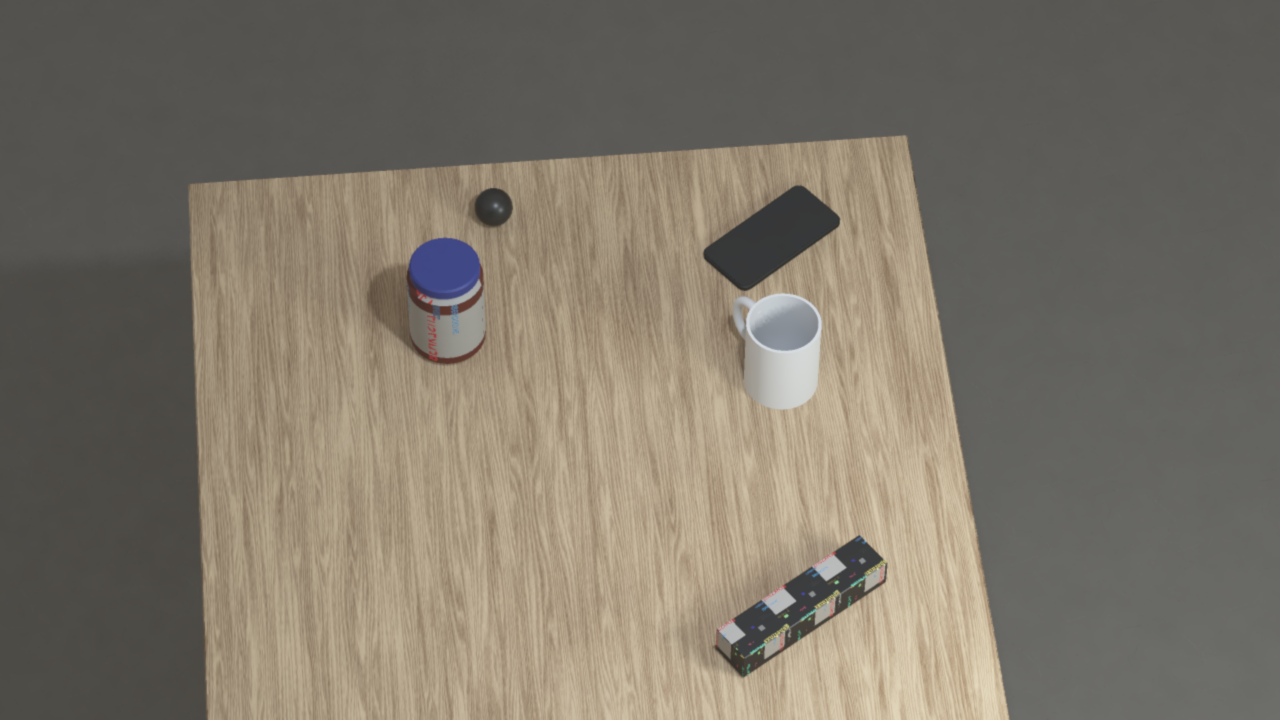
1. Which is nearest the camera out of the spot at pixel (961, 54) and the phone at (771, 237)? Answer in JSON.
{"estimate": "phone at (771, 237)"}
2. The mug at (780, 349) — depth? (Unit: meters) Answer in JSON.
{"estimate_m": 4.4}
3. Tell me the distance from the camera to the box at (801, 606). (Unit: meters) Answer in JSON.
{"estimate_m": 4.2}
